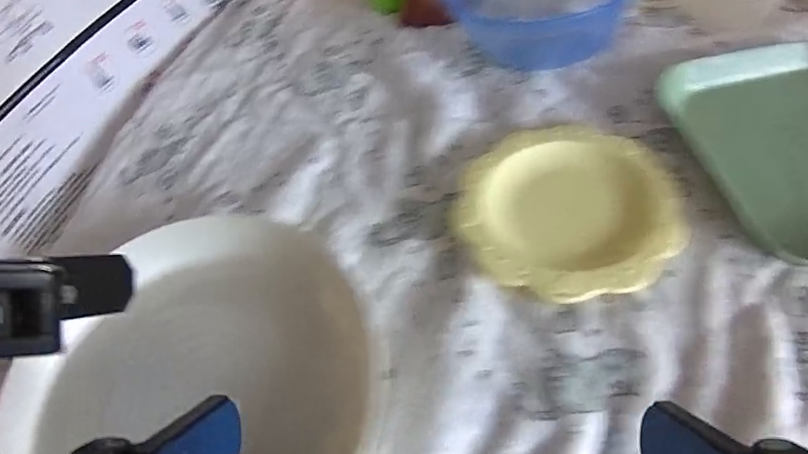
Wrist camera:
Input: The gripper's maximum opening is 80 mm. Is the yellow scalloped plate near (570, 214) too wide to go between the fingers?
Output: Yes
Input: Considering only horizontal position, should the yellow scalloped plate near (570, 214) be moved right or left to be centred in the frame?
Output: Left
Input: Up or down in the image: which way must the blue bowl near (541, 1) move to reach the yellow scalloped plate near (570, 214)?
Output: Down
